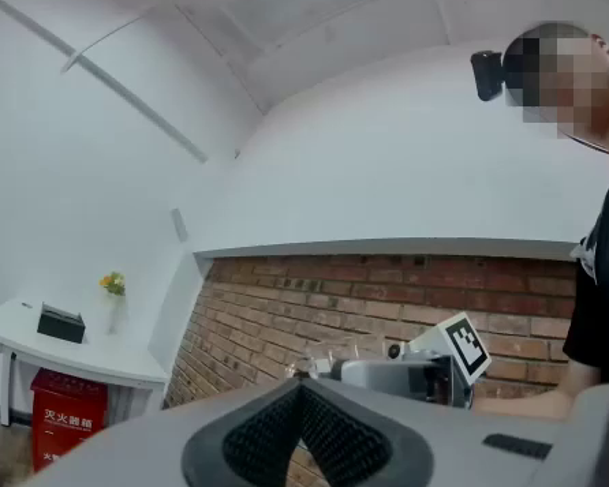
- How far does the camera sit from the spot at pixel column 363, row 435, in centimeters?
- approximately 5 centimeters
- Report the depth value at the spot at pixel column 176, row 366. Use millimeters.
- approximately 978 millimeters
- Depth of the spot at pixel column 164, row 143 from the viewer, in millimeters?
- approximately 1239 millimeters
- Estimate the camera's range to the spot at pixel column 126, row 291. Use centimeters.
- approximately 98 centimeters
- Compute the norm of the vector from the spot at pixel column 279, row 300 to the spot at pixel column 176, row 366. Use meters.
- approximately 0.84 meters
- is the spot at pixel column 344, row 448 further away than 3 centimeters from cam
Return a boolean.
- true
